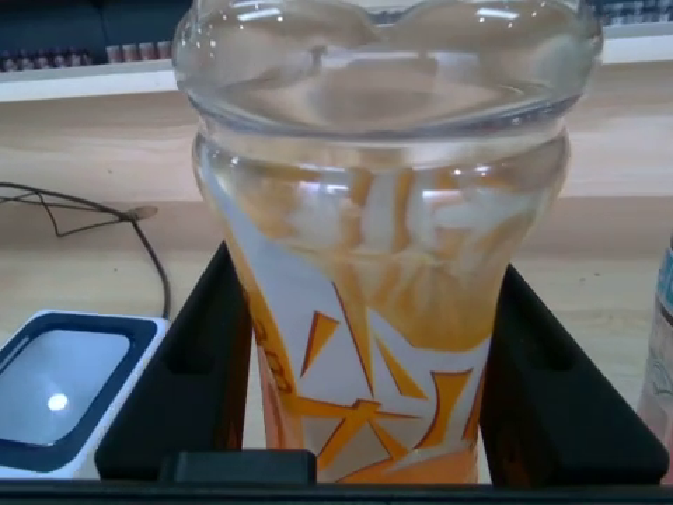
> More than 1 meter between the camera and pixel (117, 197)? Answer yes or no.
No
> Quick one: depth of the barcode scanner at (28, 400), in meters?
0.216 meters
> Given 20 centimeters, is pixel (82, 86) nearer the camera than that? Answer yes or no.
No
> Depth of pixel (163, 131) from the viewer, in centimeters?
55.9 centimeters
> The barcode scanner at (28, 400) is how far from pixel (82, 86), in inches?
13.5 inches
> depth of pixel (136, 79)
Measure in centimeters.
43.7 centimeters
